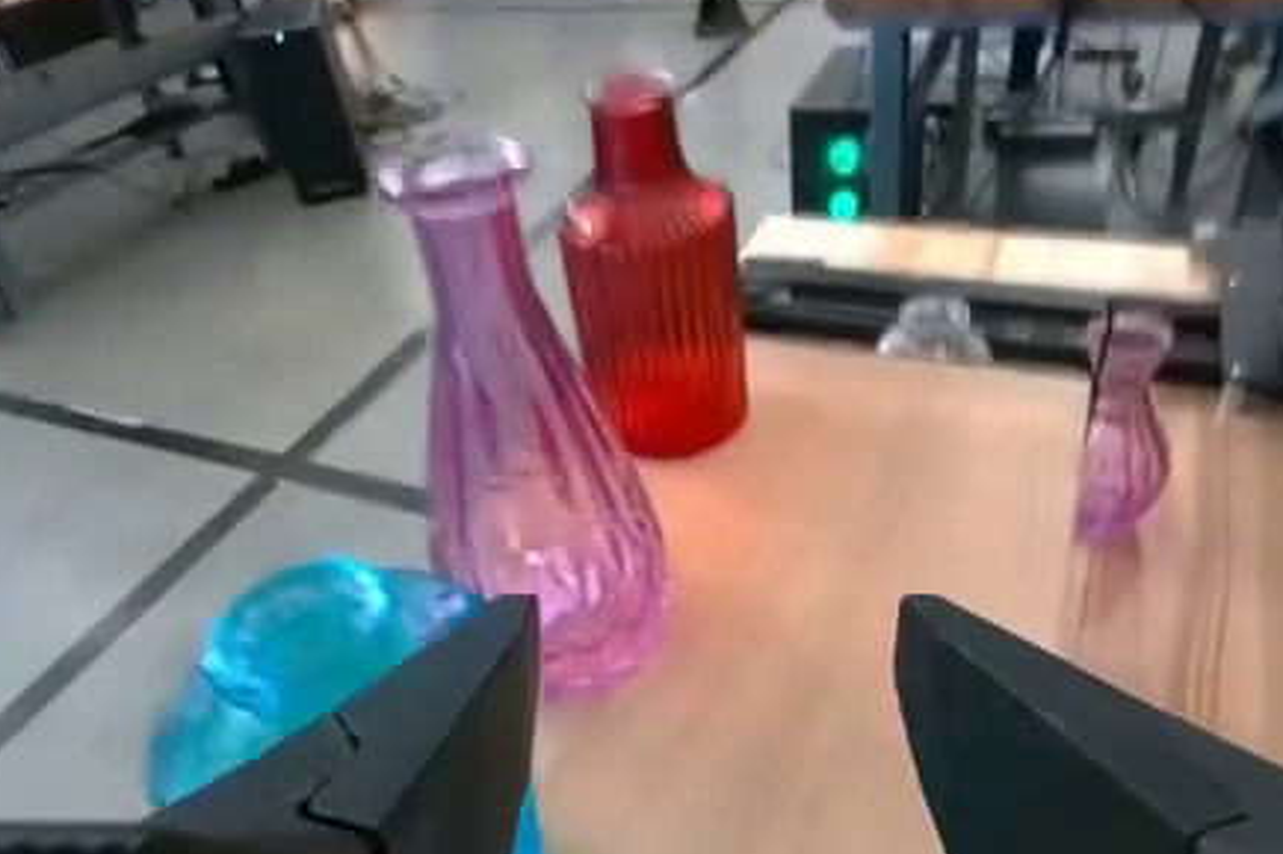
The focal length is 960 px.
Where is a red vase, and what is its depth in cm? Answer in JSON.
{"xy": [648, 231], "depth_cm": 30.3}
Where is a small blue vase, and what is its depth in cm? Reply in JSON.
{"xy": [338, 616], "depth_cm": 17.3}
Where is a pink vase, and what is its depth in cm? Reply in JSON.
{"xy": [542, 521], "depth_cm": 25.2}
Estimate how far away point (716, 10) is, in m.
4.348
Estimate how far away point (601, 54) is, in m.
4.314
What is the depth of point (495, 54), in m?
4.474
